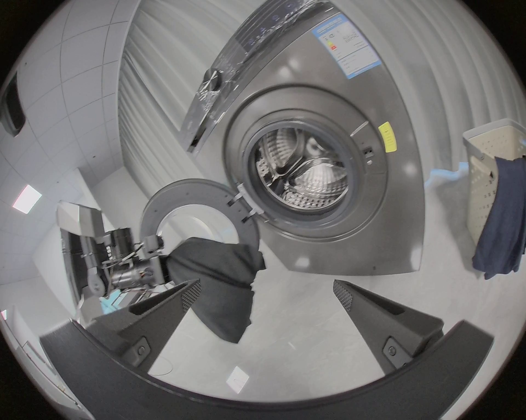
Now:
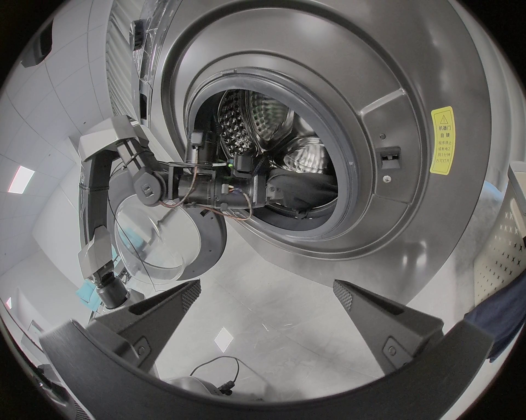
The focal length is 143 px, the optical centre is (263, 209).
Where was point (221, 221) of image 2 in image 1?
[257, 226]
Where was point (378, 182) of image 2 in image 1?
[366, 166]
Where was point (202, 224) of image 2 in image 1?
[241, 230]
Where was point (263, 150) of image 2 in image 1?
[278, 175]
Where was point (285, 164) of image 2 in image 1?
[297, 184]
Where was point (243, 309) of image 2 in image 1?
[274, 318]
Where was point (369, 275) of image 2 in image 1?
[381, 241]
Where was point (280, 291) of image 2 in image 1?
[309, 292]
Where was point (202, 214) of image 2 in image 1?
[243, 221]
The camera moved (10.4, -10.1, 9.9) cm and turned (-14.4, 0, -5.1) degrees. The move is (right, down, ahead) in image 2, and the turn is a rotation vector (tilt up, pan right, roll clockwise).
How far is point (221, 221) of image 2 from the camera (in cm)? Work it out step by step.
Same point in image 1: (257, 226)
Lens distortion: small
Without the rotation = (257, 226) rotated by (14.4, 0, 5.1) degrees = (257, 189)
Parallax in x = 257 − 221 = 36 px
Pixels from centre = 257 − 263 = -6 px
Depth = (focal length × move right − pixels from centre × move ahead) / parallax = (143 × 10.4 − (-6) × 9.9) / 36 = (1487.2 − (-59.4)) / 36 = 1546.6 / 36 = 43.0 cm
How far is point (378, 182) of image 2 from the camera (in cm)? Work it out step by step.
Same point in image 1: (366, 166)
Lens distortion: too large to triangulate
Depth by eye ≈ 11.8 cm
